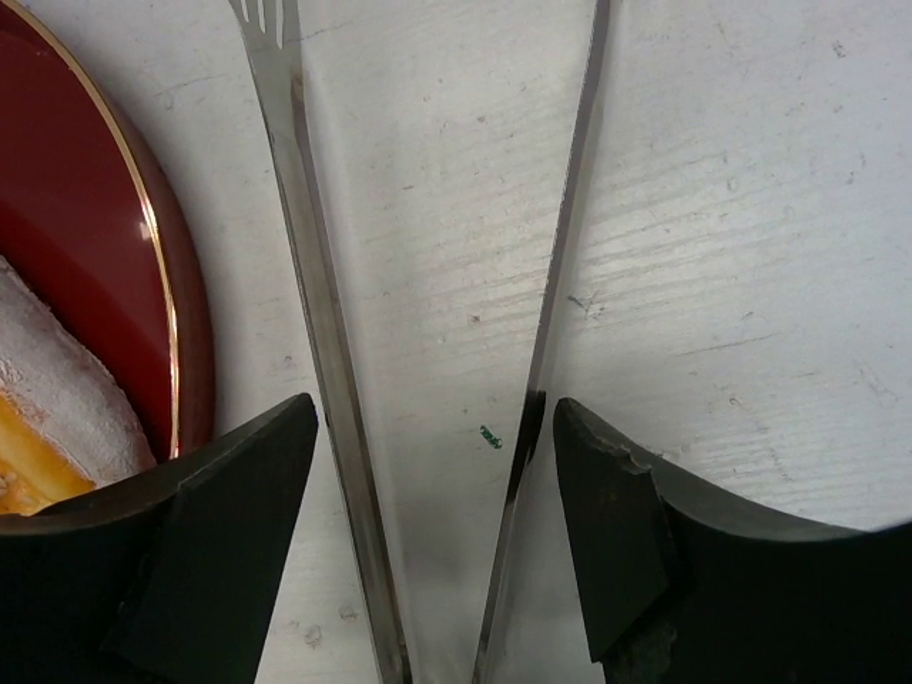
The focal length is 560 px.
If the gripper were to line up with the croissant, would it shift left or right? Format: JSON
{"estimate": "left"}

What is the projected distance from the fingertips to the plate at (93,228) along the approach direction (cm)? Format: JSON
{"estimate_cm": 7.4}

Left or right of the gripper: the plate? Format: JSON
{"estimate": "left"}

